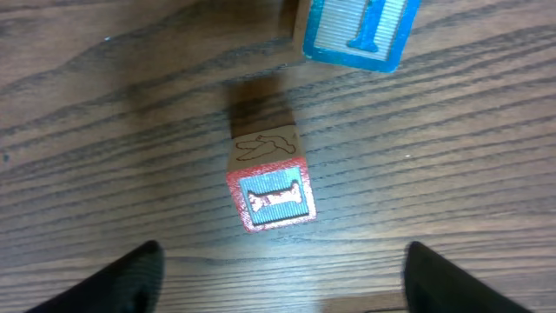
**Question:** will need to grip the block at (267, 176), how wide is it
**Answer:** 3.0 centimeters

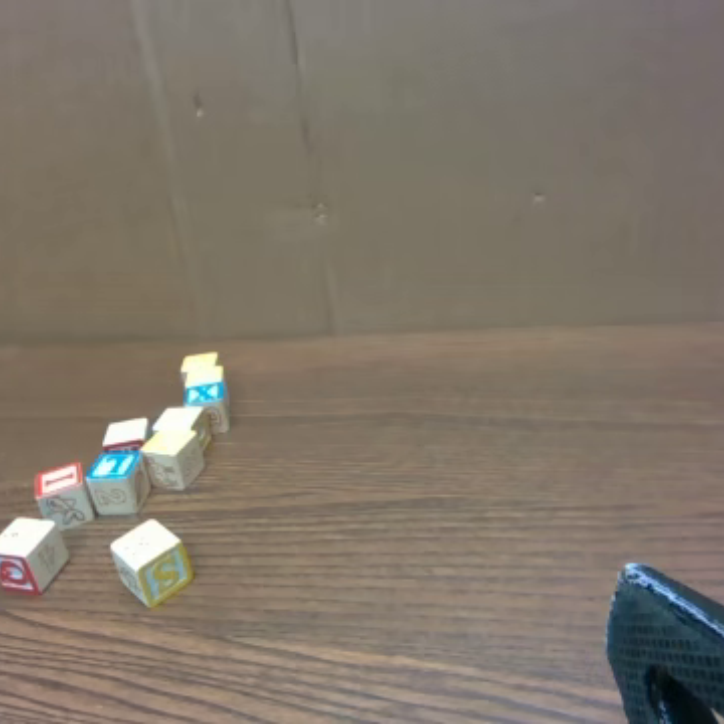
**Question:** will need to grip the white block at (65, 505), how wide is it
**Answer:** 3.2 centimeters

